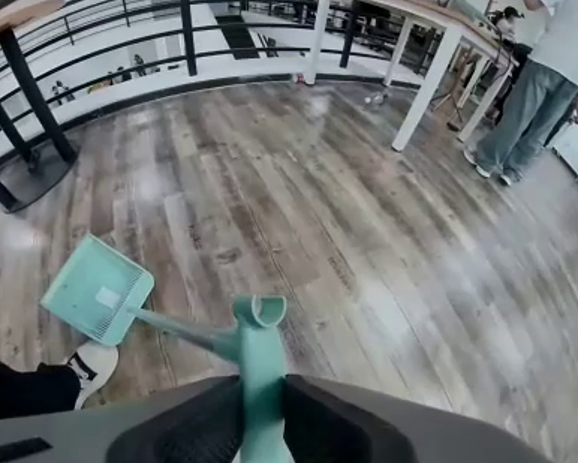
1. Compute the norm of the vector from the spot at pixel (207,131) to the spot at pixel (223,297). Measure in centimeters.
89.4
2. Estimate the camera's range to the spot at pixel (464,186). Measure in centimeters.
121.3
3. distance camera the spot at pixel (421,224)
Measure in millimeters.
932
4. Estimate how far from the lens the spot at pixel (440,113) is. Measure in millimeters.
1952
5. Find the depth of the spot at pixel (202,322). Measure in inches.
22.0
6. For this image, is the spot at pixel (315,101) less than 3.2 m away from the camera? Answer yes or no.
yes
